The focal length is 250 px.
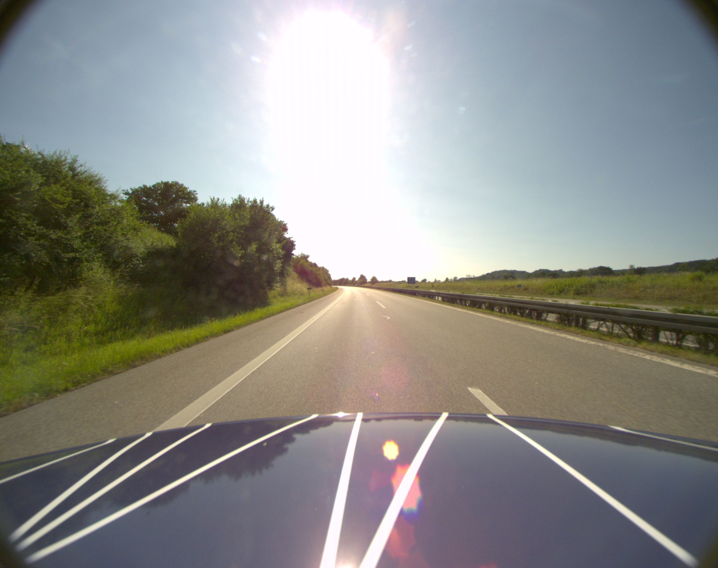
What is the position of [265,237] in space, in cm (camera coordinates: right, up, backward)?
(-807, 418, -2148)

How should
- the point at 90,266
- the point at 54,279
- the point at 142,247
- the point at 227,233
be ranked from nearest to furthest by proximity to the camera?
1. the point at 54,279
2. the point at 90,266
3. the point at 142,247
4. the point at 227,233

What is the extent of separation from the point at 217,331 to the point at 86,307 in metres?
4.50

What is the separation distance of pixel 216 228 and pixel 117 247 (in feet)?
17.9

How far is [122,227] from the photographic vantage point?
11792 millimetres

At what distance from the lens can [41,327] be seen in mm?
7139

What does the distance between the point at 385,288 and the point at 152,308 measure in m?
47.1

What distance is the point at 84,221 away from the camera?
411 inches

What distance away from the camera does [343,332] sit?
341 inches

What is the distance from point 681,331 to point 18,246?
55.7 feet

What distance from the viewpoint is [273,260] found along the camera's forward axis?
2347 cm

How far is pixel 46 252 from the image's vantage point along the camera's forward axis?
8288 mm

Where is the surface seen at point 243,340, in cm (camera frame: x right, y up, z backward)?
(-371, -168, -797)

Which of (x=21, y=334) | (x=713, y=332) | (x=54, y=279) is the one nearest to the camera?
(x=713, y=332)

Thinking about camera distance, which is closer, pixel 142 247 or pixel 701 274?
pixel 142 247

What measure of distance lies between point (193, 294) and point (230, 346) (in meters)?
9.91

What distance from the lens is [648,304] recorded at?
16.8 metres

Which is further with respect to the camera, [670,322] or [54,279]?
[54,279]

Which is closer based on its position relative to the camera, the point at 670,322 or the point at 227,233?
the point at 670,322

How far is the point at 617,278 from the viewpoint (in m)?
26.5

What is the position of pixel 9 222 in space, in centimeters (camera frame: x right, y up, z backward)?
(-982, 180, -706)

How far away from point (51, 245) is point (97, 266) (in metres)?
1.61

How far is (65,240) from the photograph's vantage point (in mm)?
8772
